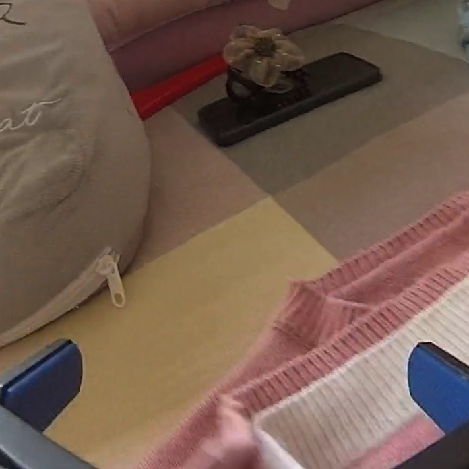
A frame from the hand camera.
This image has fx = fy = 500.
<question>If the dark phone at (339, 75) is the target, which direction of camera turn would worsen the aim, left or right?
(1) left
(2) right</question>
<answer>1</answer>
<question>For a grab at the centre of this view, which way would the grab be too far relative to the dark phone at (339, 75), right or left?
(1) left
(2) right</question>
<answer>1</answer>
